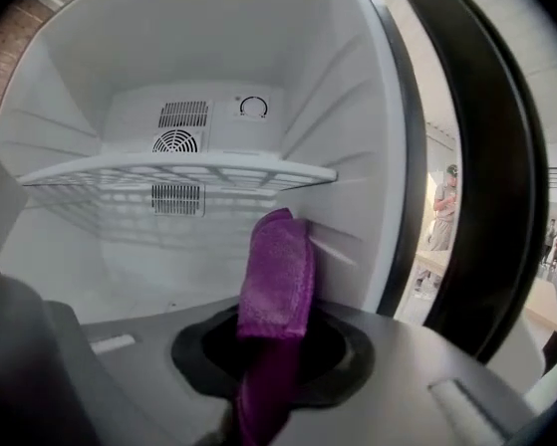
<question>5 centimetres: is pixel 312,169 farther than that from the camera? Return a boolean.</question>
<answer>True</answer>
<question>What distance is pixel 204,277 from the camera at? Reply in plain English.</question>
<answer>Somewhere near 24.1 centimetres.</answer>
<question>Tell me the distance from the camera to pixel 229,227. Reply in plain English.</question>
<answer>It's about 24.1 centimetres away.</answer>
